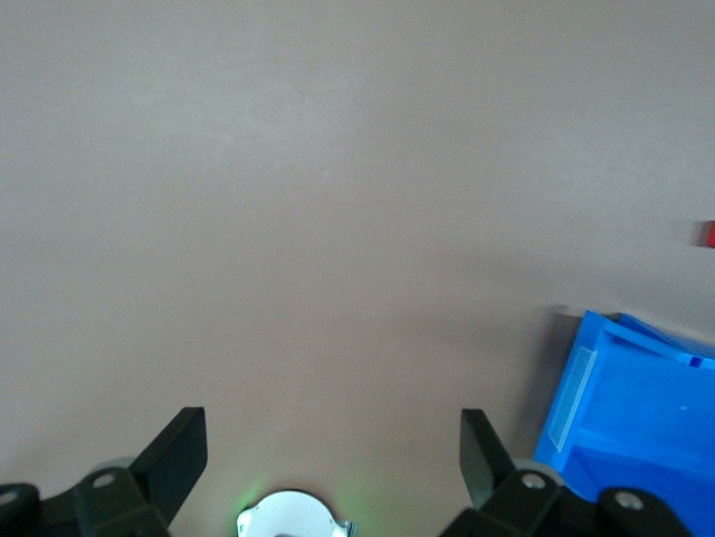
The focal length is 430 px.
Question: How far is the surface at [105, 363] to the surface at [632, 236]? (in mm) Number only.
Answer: 823

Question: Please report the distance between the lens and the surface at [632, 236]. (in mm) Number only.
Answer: 601

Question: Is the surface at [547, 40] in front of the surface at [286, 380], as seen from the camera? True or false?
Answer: true

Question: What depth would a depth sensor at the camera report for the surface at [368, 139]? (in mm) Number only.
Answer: 600

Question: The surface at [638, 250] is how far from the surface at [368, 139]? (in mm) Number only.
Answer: 410

